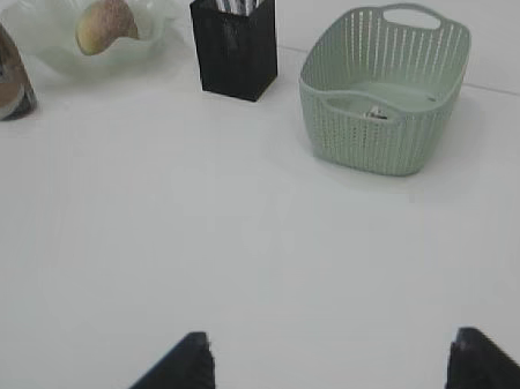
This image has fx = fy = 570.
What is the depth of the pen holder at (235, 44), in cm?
68.0
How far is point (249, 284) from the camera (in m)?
0.48
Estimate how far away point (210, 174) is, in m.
0.58
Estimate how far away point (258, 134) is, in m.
0.64
